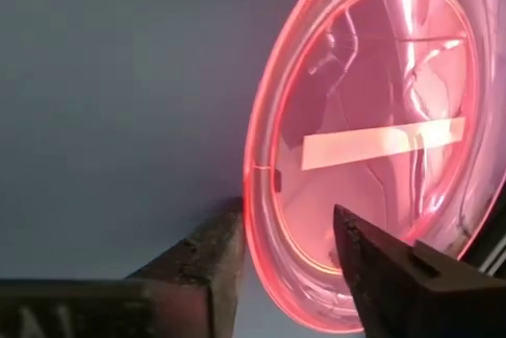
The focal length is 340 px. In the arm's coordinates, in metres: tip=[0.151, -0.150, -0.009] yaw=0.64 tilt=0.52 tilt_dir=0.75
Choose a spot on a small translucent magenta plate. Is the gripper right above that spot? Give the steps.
Small translucent magenta plate: pixel (390, 140)
Spot straight below the gripper: (280, 208)
Error right in the picture ≈ 0.054 m
Error up in the picture ≈ 0.015 m
Picture right, in the arm's axes = (cos(yaw), sin(yaw)) = (cos(0.64), sin(0.64)) = (0.802, 0.597)
Picture up, in the arm's axes = (-sin(yaw), cos(yaw)) = (-0.597, 0.802)
Move = error right × picture right + error up × picture up = 0.054 × (0.802, 0.597) + 0.015 × (-0.597, 0.802) = (0.034, 0.044) m
New position = tip + move = (0.151, -0.150) + (0.034, 0.044) = (0.185, -0.106) m
Distance to move = √(0.034² + 0.044²) = 0.056 m
Lined up (within 0.02 m)? 0.056 ≥ 0.02, so no
